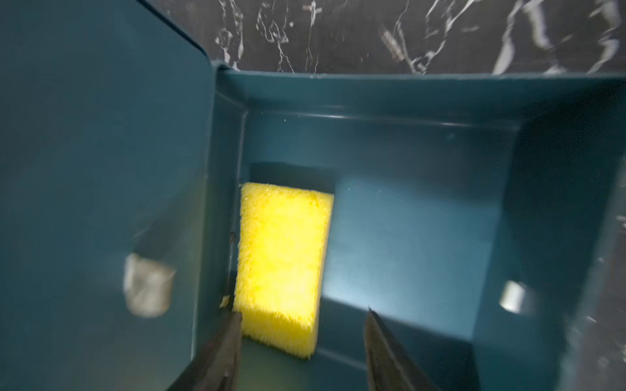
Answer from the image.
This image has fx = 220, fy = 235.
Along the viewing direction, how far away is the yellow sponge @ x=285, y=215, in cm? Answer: 15.9 centimetres.
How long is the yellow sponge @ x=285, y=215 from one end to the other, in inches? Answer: 4.5 inches.
